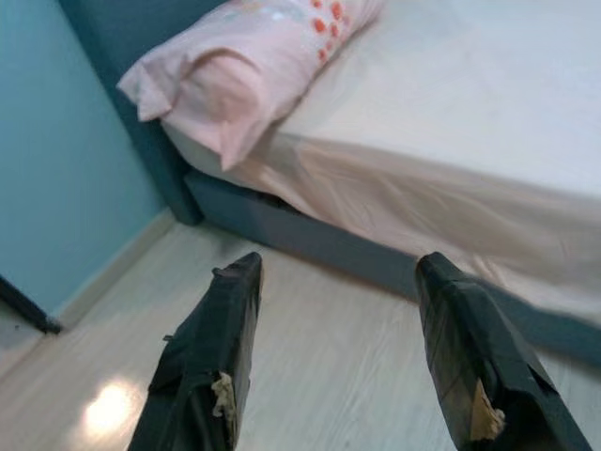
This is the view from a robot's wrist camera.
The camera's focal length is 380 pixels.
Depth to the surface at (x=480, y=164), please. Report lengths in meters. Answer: 0.576
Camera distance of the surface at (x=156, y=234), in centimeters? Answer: 110.9
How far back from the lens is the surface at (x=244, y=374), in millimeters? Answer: 82
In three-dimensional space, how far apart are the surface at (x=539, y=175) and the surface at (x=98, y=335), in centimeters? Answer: 100.0
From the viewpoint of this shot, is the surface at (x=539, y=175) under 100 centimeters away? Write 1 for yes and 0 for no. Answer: 1
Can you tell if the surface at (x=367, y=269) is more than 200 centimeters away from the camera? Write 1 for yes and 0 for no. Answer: 0
